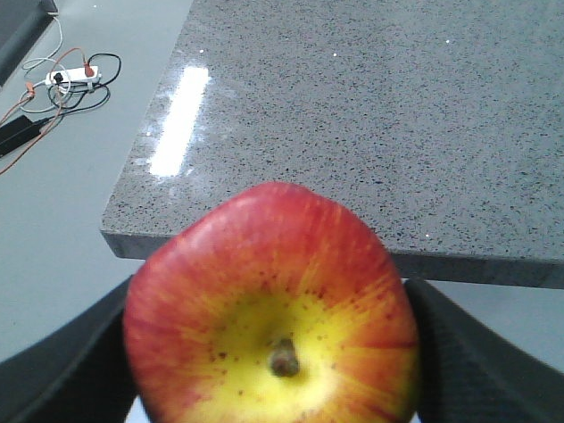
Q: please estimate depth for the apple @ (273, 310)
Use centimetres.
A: Somewhere near 9.4 cm.
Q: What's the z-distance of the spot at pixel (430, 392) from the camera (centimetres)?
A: Depth: 9.4 cm.
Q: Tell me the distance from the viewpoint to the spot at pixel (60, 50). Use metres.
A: 2.035 m.
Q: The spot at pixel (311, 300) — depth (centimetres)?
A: That's 9.3 cm.
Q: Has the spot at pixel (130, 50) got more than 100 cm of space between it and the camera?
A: Yes
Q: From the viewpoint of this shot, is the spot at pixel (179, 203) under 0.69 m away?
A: Yes
